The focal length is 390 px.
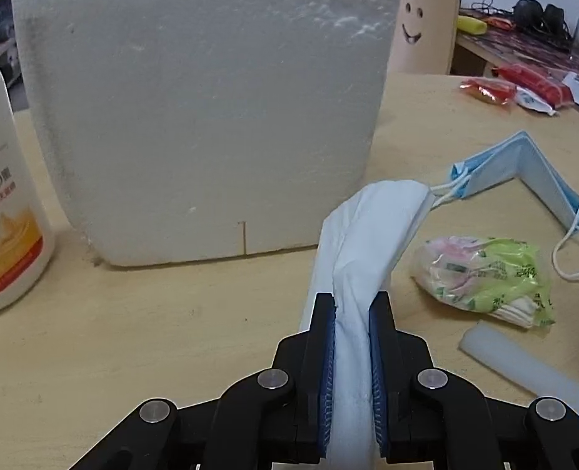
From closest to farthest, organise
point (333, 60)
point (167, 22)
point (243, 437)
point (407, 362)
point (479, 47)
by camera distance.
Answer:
point (243, 437) → point (407, 362) → point (167, 22) → point (333, 60) → point (479, 47)

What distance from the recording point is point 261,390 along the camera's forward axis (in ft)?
0.255

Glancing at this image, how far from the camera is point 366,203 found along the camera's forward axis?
0.135 metres

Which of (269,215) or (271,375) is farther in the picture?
(269,215)

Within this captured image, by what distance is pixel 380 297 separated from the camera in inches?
4.38

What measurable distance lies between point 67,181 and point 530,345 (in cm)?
26.6

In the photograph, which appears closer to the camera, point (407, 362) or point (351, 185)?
point (407, 362)

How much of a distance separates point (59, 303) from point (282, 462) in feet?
0.612

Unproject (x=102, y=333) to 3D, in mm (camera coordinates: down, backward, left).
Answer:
(54, -188, 103)

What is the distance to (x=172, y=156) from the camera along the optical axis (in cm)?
17.4

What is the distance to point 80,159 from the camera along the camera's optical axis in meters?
0.162

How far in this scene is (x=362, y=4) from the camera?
0.459 feet

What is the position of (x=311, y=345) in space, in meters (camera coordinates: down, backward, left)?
(0.027, -0.092, -0.005)

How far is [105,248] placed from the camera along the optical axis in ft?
0.668

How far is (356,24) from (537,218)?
0.756 feet

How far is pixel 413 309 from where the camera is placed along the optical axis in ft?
0.683

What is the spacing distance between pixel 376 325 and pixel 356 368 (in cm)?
1.3

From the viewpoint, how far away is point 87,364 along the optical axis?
174mm

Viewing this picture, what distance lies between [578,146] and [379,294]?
450mm

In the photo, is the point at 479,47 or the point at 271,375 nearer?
the point at 271,375

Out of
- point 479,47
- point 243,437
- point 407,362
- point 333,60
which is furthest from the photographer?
point 479,47

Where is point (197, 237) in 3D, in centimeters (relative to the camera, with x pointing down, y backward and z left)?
(0.2, -21.3, 5.2)

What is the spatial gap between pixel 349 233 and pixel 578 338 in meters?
0.181
